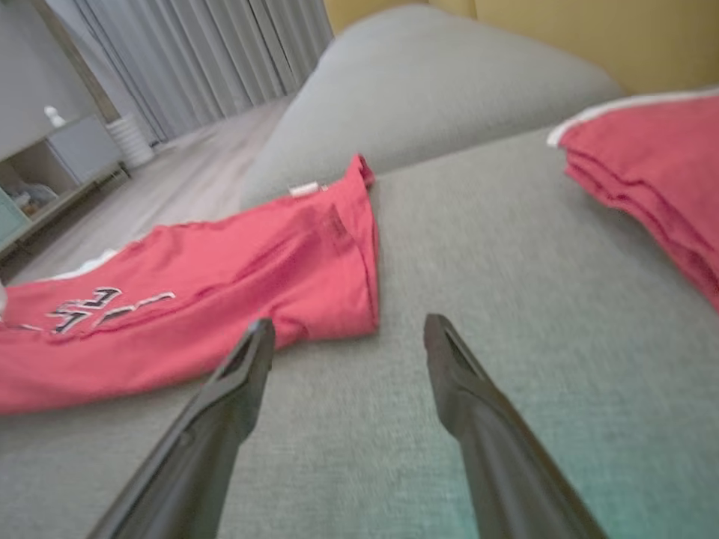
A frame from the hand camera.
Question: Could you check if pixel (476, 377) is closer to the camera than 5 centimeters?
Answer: No.

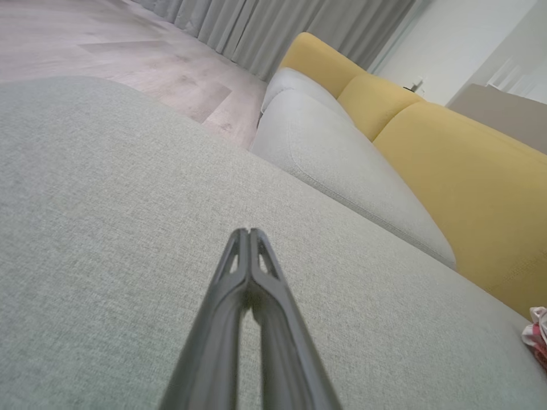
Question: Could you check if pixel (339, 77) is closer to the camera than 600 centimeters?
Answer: Yes.

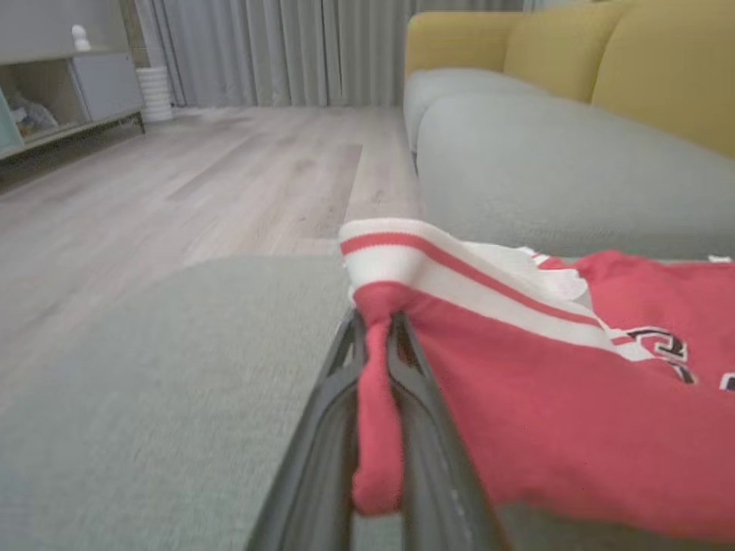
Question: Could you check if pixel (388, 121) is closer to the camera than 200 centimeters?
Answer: No.

